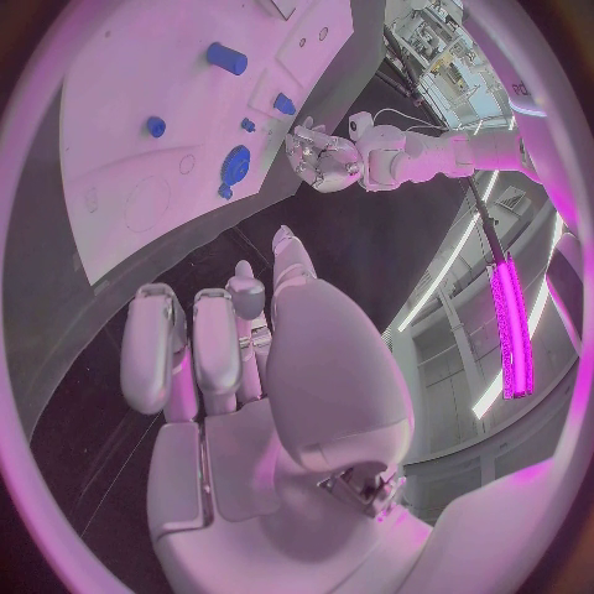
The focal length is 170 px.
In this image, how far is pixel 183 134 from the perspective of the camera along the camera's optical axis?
11.5cm

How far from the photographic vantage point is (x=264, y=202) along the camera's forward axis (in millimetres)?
501

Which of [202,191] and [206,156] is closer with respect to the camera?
[206,156]

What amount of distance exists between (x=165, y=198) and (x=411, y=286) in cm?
139.2

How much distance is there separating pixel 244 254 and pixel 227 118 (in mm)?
698

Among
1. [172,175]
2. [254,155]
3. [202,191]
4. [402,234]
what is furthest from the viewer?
[402,234]

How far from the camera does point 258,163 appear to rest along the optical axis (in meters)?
0.306

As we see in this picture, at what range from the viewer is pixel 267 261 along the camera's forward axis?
35.45 inches

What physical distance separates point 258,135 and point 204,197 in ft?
0.419

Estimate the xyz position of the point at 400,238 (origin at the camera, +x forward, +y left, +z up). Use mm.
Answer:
(978, -751, 326)

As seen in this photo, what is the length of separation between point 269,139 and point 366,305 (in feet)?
3.551

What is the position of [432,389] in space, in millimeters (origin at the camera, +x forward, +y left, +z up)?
(1900, -2211, -1156)

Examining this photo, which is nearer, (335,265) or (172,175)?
(172,175)

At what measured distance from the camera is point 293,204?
97.6 centimetres

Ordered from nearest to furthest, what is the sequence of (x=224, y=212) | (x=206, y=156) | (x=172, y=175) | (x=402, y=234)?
(x=172, y=175)
(x=206, y=156)
(x=224, y=212)
(x=402, y=234)

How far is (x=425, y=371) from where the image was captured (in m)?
2.060

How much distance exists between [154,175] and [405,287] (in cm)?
137.2

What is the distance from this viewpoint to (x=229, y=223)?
15.09 inches

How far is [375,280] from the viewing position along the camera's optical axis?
1.076 metres

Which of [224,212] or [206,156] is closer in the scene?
[206,156]

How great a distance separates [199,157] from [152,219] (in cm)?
8.8

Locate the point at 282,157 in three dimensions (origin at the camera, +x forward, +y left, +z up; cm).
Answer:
(38.3, 2.3, 29.6)

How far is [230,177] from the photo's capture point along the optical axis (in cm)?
23.8
